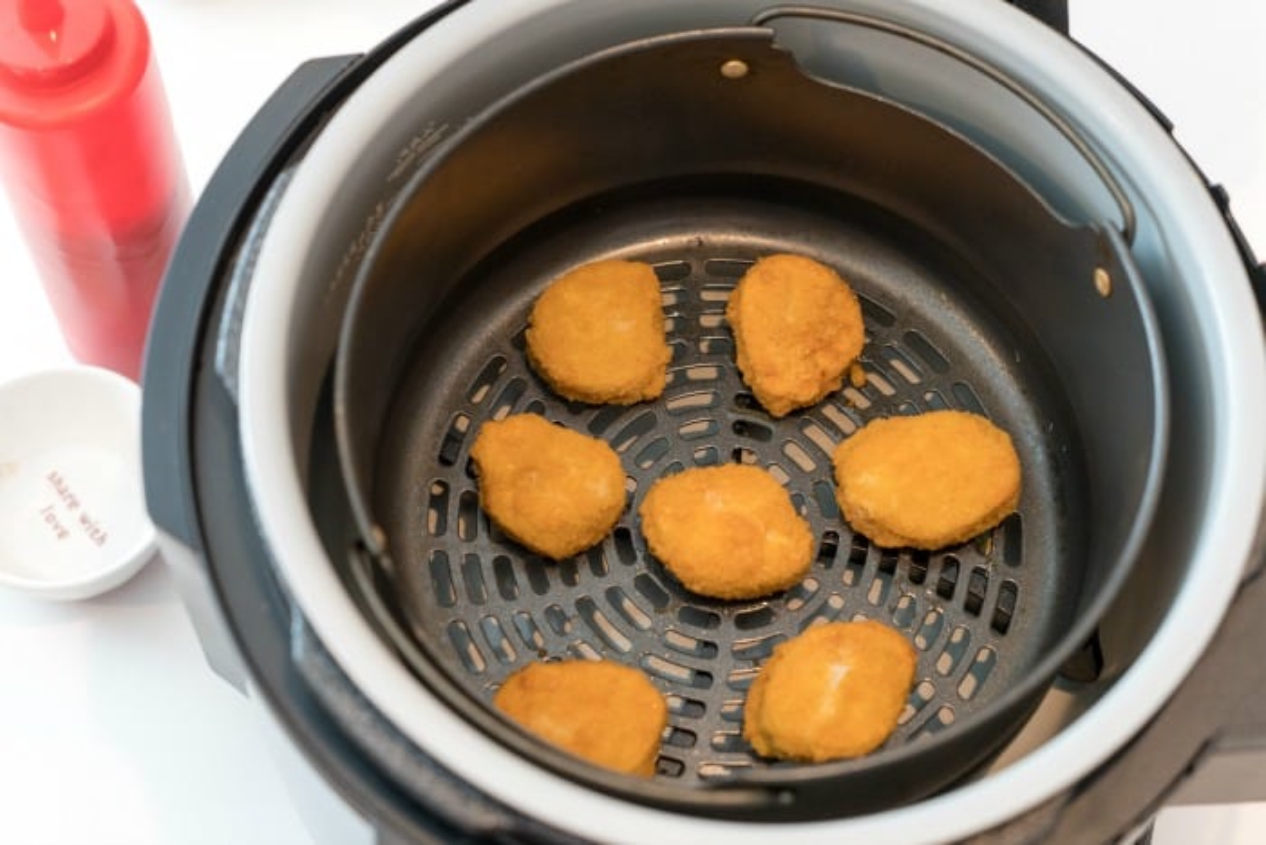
Compute the norm of the vector from the golden brown nugget at (926, 478) to the black crisper plate at (722, 422). Answer in cm. Leave out the unit. 6.8
Teleop here, how wide is the black air fryer basket at (711, 216) so I can set the jaws? Answer in cm. Leave out the unit. 23.4
Before I do anything, I need to know how wide the black crisper plate is. Answer in cm. Leave out the unit. 20.3
I'm curious how wide the golden brown nugget at (926, 478) is. Answer in cm. Leave out the unit. 3.8
